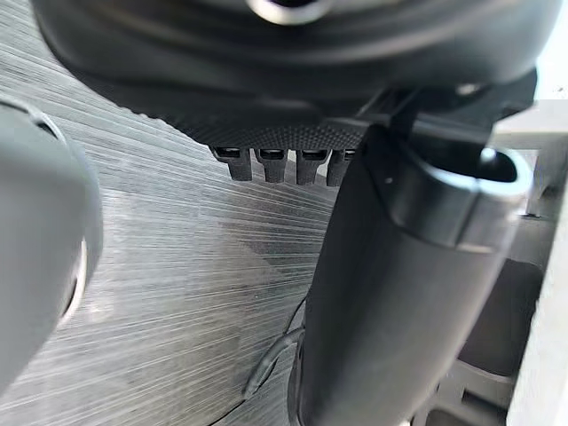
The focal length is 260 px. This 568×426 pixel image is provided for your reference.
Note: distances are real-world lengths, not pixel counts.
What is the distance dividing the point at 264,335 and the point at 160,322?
45.6 cm

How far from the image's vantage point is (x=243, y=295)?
902 millimetres

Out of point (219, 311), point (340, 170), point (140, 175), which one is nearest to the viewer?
point (340, 170)

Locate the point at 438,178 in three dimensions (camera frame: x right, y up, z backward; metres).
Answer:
(0.021, 0.007, -0.039)

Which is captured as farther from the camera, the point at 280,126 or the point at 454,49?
the point at 280,126

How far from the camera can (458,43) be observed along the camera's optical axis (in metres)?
0.036

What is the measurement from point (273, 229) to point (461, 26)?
3.093 ft

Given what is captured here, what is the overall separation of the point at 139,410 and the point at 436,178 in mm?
897

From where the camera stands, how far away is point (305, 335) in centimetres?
6.4

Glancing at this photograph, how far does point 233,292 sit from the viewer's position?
34.01 inches

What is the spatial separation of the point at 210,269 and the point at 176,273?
107 mm

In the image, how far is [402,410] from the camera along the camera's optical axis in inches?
2.19

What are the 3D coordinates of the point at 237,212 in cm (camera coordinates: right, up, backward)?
(-18.4, 4.3, -82.0)

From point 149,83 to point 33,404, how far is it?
0.746 metres

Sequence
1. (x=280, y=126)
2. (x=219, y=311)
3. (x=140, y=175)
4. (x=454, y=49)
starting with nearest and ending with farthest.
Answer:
1. (x=454, y=49)
2. (x=280, y=126)
3. (x=140, y=175)
4. (x=219, y=311)

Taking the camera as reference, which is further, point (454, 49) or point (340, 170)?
point (340, 170)

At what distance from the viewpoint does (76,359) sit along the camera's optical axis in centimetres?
53.8

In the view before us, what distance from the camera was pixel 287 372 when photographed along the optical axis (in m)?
1.228

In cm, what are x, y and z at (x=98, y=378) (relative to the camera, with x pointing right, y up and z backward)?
(-43.8, -33.7, -58.0)

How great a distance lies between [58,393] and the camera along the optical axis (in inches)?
20.44

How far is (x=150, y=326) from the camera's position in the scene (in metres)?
0.656

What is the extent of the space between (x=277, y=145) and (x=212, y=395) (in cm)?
100.8

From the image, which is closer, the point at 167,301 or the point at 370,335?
the point at 370,335
